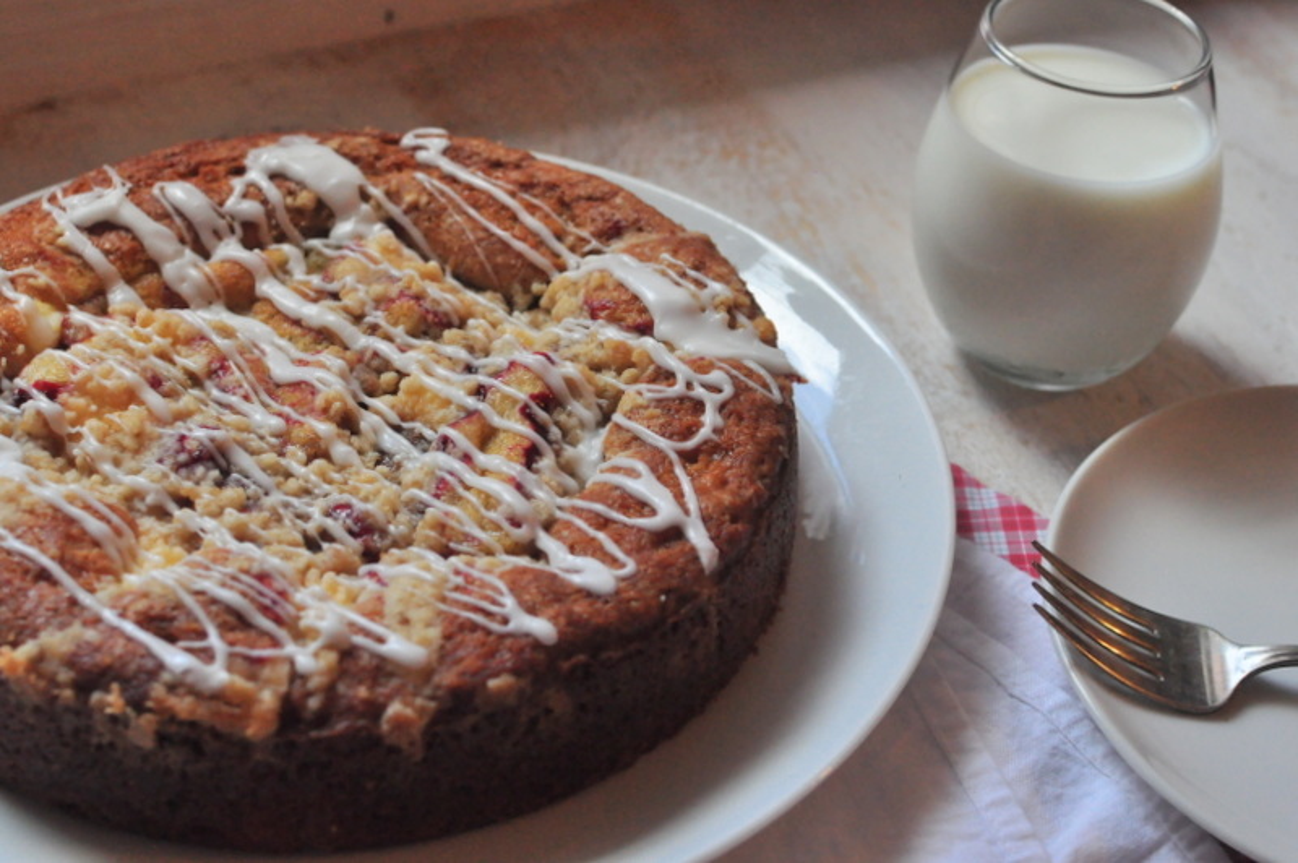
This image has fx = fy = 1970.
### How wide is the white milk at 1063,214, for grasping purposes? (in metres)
0.091 metres

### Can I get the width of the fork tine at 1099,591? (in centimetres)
0.4 centimetres

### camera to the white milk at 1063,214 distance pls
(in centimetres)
58.2 centimetres

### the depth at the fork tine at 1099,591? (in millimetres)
535 millimetres

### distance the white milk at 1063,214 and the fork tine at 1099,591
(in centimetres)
11.7 centimetres

